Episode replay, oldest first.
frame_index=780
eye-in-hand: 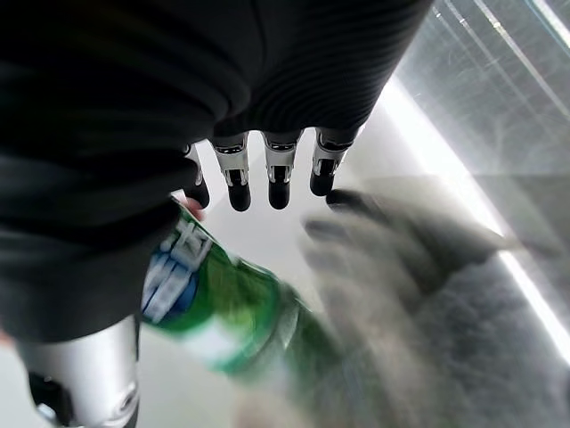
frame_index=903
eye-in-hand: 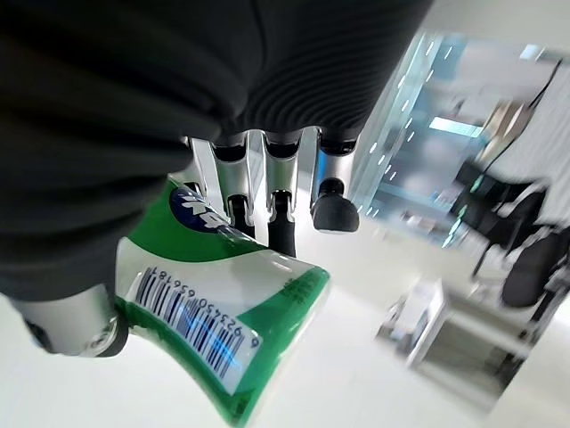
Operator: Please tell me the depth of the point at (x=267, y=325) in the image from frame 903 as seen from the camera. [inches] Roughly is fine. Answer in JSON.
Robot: {"result_in": 4}
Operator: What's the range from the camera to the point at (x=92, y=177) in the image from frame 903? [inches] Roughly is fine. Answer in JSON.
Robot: {"result_in": 2}
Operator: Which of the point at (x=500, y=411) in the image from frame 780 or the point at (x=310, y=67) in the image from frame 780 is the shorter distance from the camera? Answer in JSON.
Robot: {"result": "point at (x=310, y=67) in the image from frame 780"}
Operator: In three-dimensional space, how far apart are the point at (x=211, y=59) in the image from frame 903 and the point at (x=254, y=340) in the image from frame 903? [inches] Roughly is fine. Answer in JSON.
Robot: {"result_in": 3}
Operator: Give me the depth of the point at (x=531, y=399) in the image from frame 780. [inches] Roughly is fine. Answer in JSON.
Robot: {"result_in": 5}
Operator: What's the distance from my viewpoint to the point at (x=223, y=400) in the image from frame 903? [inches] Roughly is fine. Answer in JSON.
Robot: {"result_in": 3}
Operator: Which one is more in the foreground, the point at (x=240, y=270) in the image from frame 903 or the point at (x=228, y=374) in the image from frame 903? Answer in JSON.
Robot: {"result": "point at (x=228, y=374) in the image from frame 903"}
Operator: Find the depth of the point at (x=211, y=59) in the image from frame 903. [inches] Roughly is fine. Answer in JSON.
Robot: {"result_in": 2}
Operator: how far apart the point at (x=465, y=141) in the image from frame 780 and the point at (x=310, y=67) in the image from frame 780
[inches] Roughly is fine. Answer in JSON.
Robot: {"result_in": 7}
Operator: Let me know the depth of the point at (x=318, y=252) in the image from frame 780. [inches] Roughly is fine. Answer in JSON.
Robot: {"result_in": 8}
